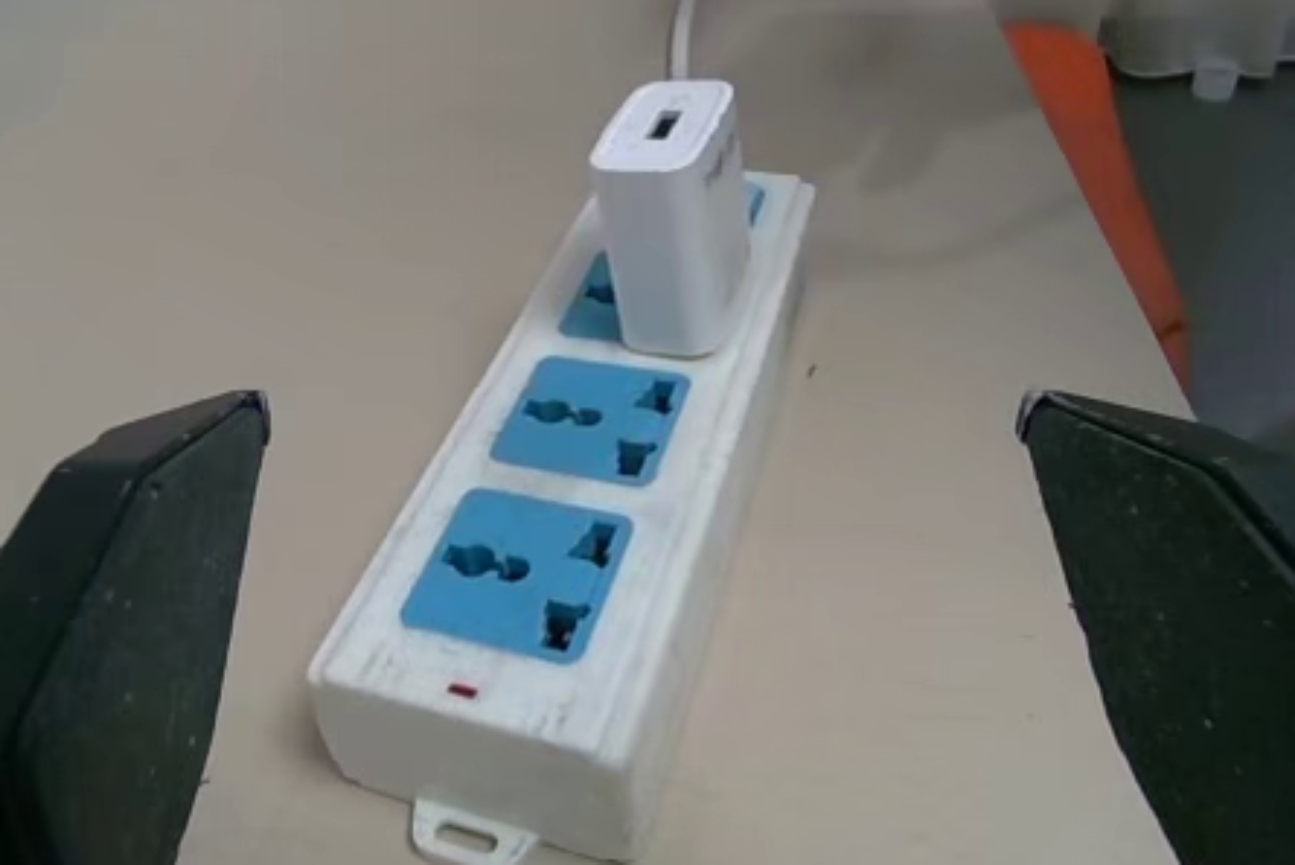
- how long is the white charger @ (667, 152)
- It's about 2.3 in long.
